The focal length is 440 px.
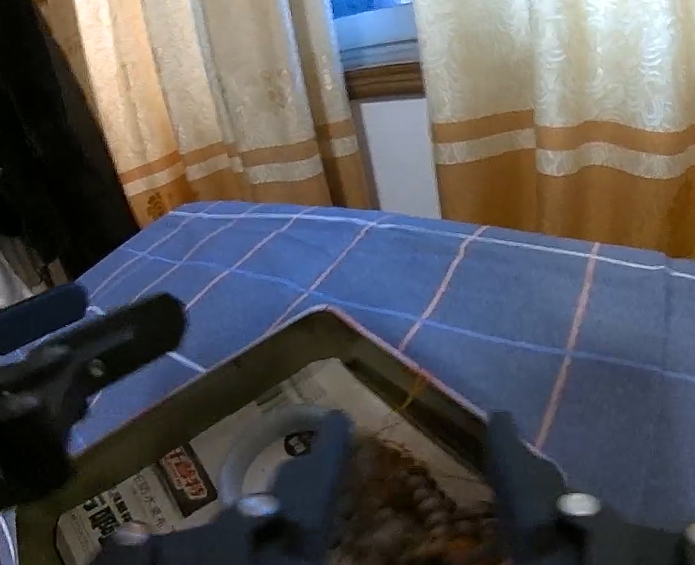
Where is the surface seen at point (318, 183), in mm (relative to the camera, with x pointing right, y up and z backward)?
(-54, 175, -758)

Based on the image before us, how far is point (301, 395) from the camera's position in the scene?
22.4cm

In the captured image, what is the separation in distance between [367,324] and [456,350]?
0.061 metres

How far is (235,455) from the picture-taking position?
201 millimetres

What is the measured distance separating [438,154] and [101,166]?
83.9cm

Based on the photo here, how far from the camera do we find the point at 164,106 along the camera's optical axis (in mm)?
933

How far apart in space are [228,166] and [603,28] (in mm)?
787

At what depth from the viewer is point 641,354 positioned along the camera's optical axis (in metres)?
0.190

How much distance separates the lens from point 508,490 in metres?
0.078

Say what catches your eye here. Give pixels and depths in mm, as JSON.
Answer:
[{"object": "tin", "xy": [255, 376], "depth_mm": 213}]

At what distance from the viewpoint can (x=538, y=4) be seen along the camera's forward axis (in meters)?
0.406

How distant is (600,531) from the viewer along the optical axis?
5.9 cm

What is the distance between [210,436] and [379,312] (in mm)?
130

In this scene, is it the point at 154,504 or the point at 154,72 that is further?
the point at 154,72

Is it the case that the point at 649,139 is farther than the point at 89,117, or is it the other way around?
the point at 89,117

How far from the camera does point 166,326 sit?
0.125 meters

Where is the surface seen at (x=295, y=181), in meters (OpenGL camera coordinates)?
(-0.094, 0.176, -0.752)

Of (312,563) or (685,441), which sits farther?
(685,441)
